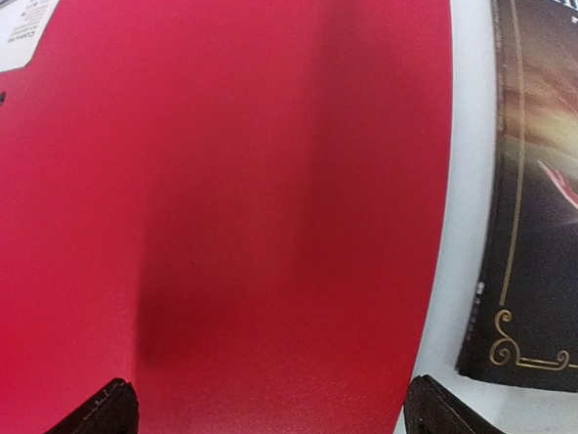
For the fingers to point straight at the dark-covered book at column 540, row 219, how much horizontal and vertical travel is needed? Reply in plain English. Translate 3.3in to the right and 2.1in up.
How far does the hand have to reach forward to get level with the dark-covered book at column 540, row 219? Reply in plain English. About 0.6in, forward only.
